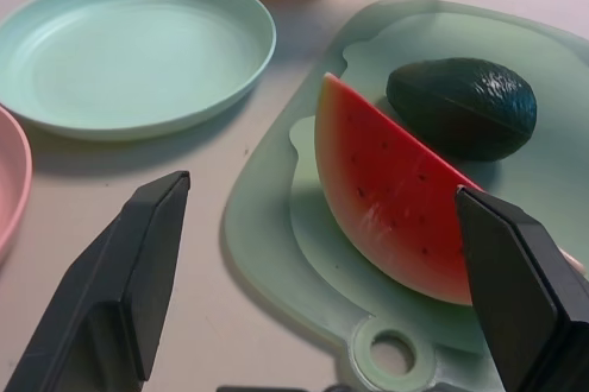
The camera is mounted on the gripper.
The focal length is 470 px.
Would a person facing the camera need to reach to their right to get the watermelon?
no
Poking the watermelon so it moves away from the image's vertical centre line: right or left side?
left
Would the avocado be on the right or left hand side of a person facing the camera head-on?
left
